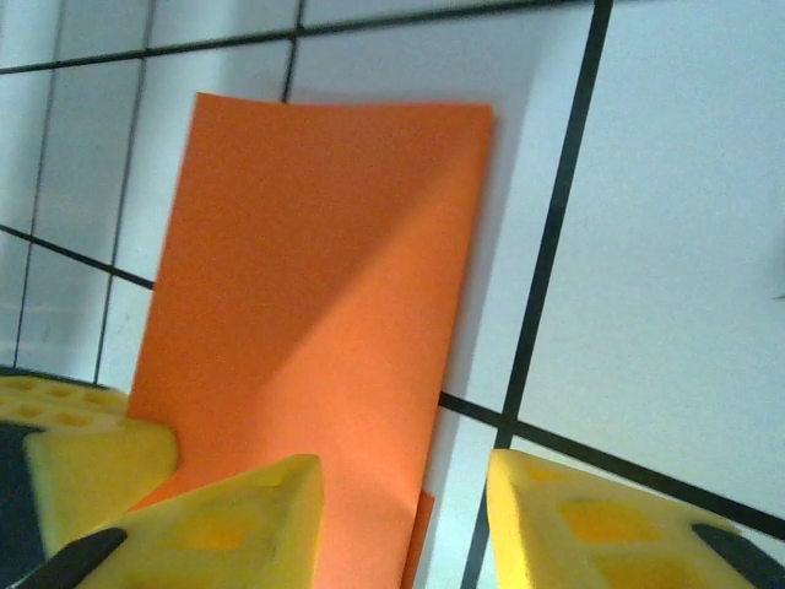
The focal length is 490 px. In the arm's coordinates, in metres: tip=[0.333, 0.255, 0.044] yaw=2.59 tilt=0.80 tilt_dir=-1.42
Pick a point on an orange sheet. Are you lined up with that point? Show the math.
Orange sheet: pixel (303, 309)
Spot straight below the gripper: (476, 449)
Offset right in the image ~ -0.052 m
Offset up in the image ~ 0.039 m
Image right, in the arm's axes = (cos(yaw), sin(yaw)) = (cos(2.59), sin(2.59)) = (-0.852, 0.524)
Image up, in the arm's axes = (-sin(yaw), cos(yaw)) = (-0.524, -0.852)
Move = offset right * image right + offset up * image up = -0.052 * (-0.852, 0.524) + 0.039 * (-0.524, -0.852) = (0.024, -0.060) m
New position = tip + move = (0.333, 0.255) + (0.024, -0.060) = (0.357, 0.195) m
Distance to move = sqrt(0.024**2 + (-0.060)**2) = 0.065 m
Lined up (within 0.02 m)? 0.065 >= 0.02, so no
